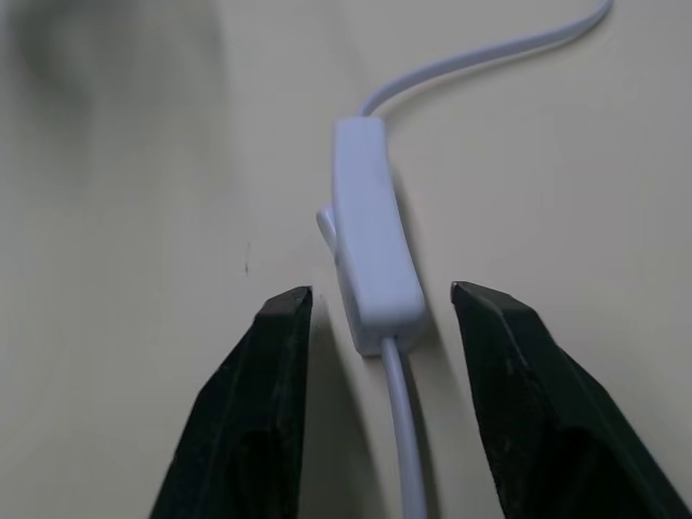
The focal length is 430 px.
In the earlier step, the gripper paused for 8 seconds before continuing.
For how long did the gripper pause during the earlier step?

8 seconds

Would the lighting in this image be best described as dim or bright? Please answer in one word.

Dim

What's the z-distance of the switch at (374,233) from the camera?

3.9 in

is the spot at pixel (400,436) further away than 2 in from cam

yes

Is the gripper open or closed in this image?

The gripper is open.

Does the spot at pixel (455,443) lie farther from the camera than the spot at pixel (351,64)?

no

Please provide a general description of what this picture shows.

A white inline cord switch with a cable at each end lies on a pale surface, with two dark gripper fingers extending in from the bottom of the view.

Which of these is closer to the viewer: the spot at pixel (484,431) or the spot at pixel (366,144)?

the spot at pixel (484,431)

